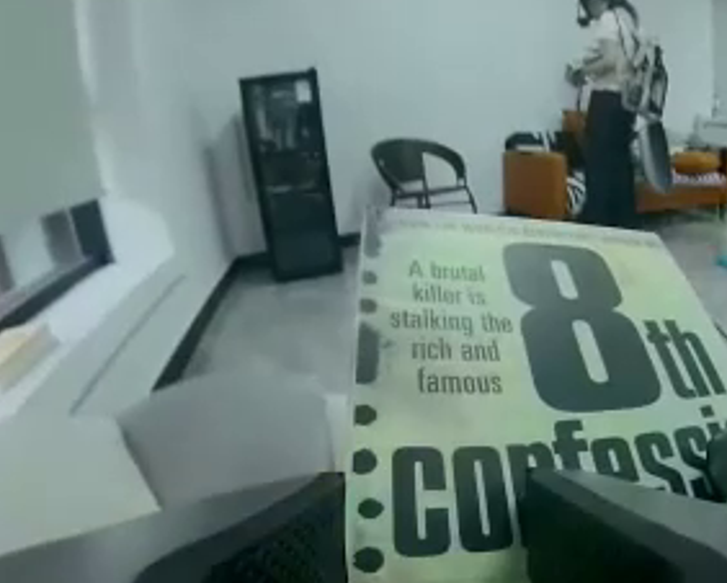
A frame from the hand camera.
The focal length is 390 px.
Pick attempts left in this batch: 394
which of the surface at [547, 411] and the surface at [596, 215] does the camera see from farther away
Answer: surface at [596, 215]
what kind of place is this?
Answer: It's an indoor room with pale walls, a grey floor and some seating.
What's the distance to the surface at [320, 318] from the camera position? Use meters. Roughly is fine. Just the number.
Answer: 1.7
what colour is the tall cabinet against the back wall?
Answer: The tall cabinet is black.
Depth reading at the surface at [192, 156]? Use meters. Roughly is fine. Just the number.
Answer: 1.9
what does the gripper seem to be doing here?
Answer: Handling a paperback book
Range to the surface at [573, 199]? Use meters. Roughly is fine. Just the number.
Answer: 2.0
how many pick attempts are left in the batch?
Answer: There are 394 pick attempts left.
